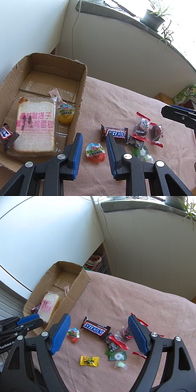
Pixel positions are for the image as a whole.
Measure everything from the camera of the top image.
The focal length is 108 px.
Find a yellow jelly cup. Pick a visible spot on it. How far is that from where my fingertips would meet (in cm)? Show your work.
Where the fingertips would meet: at (93, 136), depth ≈ 13.1 cm
Yellow jelly cup: at (66, 116), depth ≈ 22.0 cm
Forward = object depth - fingertip depth = 22.0 - 13.1 = 8.9 cm
Right of the fingertips ≈ -5.8 cm
Down from the fingertips ≈ -1.8 cm
Straight-line distance = √(forward² + right² + down²) = √(8.9² + (-5.8)² + (-1.8)²) = 10.8 cm
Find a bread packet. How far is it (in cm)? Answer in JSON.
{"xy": [34, 128], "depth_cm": 16.5}
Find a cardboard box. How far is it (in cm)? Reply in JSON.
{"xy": [81, 89], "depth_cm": 23.1}
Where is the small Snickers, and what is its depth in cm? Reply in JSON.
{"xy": [5, 132], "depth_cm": 13.2}
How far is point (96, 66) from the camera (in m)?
0.743
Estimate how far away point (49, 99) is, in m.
0.197
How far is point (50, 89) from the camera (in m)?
0.257
